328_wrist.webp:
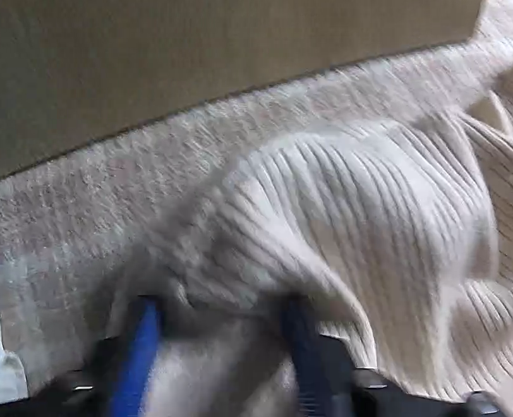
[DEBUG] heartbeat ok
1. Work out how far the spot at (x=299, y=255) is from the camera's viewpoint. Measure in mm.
Roughly 102 mm.
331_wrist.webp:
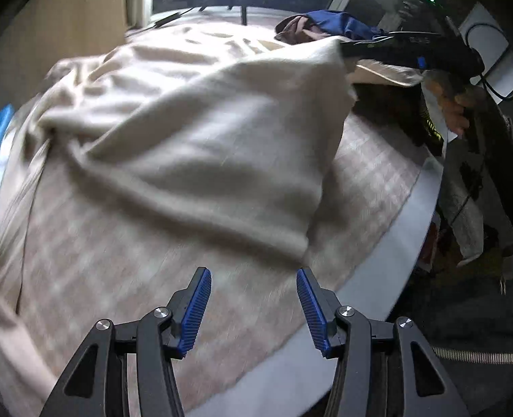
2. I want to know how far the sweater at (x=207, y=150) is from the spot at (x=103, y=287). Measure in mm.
Looks like 160 mm.
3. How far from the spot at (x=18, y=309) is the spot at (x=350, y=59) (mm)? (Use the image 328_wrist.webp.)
The distance is about 216 mm.
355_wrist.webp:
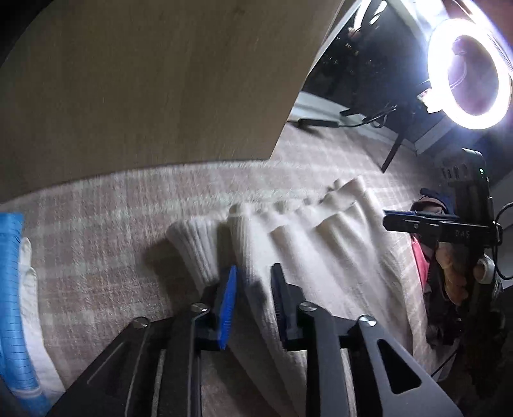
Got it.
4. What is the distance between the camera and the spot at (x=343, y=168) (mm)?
266 mm from the camera.
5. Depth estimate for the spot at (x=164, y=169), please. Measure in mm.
175 mm from the camera.
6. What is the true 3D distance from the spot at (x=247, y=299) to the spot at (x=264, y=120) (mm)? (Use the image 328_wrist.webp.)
My estimate is 112 mm.
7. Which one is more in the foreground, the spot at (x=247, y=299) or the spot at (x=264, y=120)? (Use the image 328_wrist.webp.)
Going with the spot at (x=247, y=299).
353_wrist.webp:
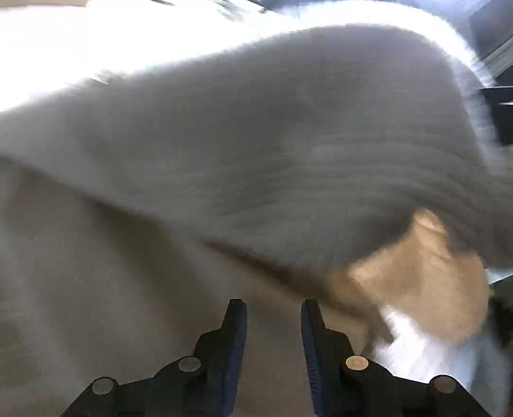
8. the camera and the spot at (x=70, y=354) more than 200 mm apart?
No
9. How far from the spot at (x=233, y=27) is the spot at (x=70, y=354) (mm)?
Looks like 475 mm.
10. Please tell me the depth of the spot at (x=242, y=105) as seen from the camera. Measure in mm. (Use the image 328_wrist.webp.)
Somewhere near 195 mm.
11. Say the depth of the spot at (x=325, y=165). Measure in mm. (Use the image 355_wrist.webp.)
I'd say 254 mm.
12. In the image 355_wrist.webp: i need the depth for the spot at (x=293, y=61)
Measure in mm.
135 mm, roughly.
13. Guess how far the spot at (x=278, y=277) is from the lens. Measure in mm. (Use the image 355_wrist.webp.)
Roughly 102 mm.
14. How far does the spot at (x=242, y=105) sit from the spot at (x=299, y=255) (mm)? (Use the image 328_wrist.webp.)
Somewhere around 115 mm.
